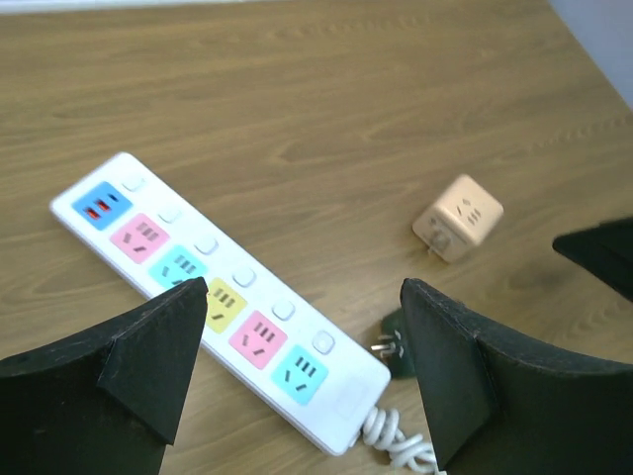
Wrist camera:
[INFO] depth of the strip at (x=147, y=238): 12 in
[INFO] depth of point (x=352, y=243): 15 in
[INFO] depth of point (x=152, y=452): 4 in
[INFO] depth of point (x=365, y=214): 16 in
